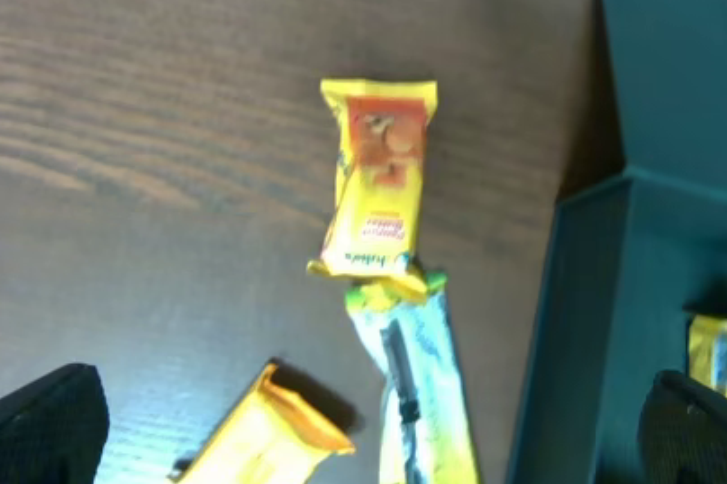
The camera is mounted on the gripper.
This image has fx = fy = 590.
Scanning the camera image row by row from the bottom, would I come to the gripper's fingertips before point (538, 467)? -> No.
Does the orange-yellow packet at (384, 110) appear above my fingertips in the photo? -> Yes.
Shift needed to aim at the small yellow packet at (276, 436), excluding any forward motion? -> Approximately 45 mm to the left and 158 mm down.
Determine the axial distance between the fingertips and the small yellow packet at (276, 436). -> It's 130 mm.
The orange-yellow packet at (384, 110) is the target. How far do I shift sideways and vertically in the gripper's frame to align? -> The alignment correction needed for the orange-yellow packet at (384, 110) in the tool frame is 8 mm to the right and 28 mm down.
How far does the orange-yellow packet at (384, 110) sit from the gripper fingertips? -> Approximately 234 mm.
